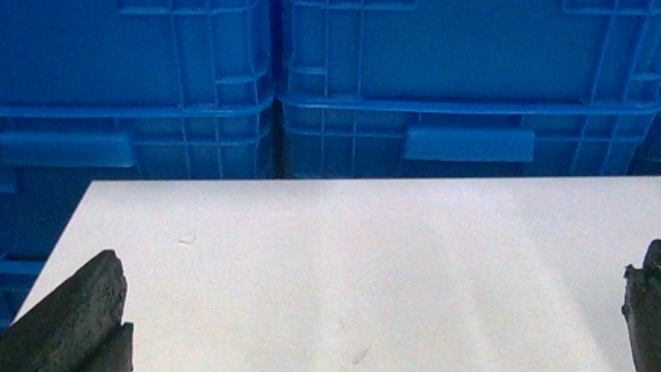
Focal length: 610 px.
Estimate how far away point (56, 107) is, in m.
0.476
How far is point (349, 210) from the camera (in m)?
0.465
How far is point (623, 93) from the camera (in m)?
0.496
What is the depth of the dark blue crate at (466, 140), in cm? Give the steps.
Real span: about 30.3 cm
Opposite edges: (285, 138), (639, 143)
Span in pixels = sqrt((639 - 285)^2 + (143 - 138)^2) = 354 px
Distance from the camera = focal length * real span / span in pixels = 610 * 30.3 / 354 = 52.2 cm
